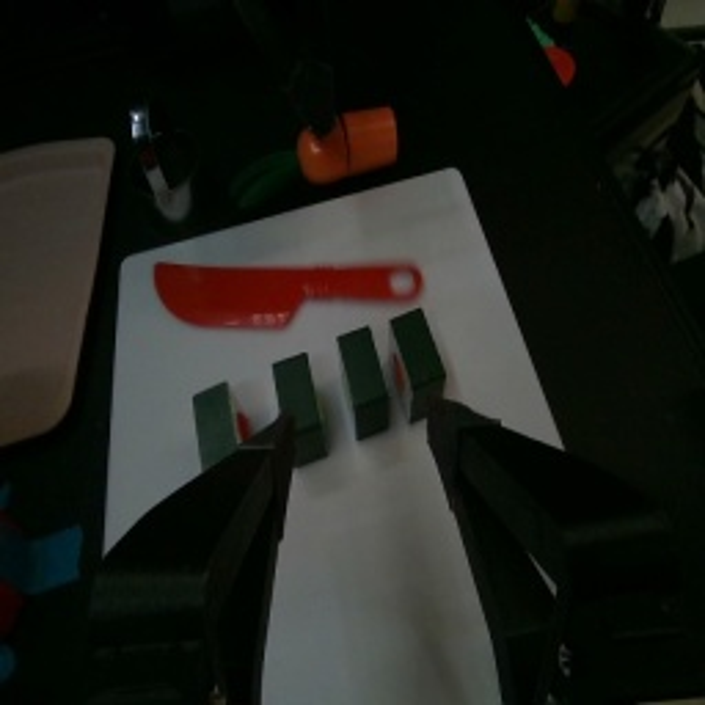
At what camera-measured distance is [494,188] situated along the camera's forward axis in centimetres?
34.1

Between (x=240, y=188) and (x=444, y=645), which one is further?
(x=240, y=188)

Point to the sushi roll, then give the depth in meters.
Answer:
(301, 400), 0.237 meters

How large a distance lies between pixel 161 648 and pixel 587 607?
0.229 ft

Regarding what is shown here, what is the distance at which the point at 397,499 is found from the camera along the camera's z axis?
25.6 centimetres

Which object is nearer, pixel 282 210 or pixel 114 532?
pixel 114 532

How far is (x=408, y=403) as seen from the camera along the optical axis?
254mm

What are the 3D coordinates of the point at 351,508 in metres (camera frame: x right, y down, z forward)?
(-0.001, 0.068, 0.255)

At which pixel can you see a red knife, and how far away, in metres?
(276, 290), 0.311 metres

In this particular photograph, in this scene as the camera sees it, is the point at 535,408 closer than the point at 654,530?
No

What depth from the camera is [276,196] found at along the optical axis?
1.146ft

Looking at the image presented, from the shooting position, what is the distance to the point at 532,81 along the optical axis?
1.261 feet

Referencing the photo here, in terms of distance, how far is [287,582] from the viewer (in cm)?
24.2

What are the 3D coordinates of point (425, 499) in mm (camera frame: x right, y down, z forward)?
(43, 64, 255)

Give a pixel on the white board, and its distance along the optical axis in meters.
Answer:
[524, 359], 0.285 meters

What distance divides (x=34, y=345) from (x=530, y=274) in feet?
1.183

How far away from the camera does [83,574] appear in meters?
0.251

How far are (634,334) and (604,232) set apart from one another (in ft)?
0.220

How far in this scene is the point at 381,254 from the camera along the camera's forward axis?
0.322 m

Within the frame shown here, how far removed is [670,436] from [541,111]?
0.227 m
